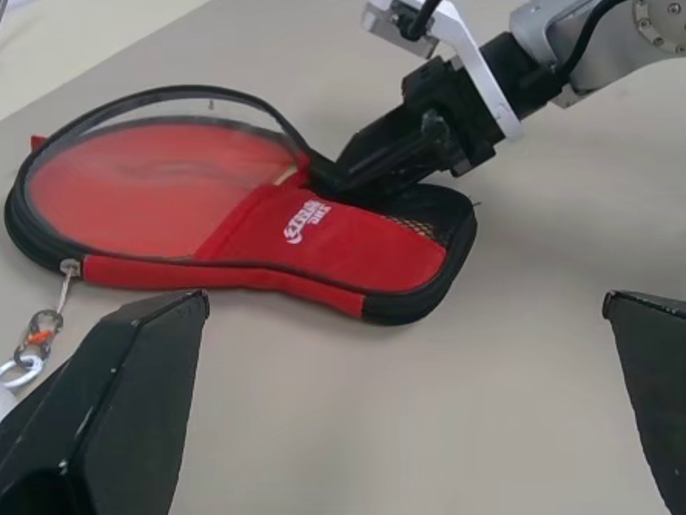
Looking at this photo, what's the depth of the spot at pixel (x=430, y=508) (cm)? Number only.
21.7

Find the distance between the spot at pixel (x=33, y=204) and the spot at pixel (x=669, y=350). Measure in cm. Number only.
35.2

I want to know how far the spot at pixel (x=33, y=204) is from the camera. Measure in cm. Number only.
35.2

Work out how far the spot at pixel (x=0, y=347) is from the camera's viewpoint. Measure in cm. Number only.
28.3

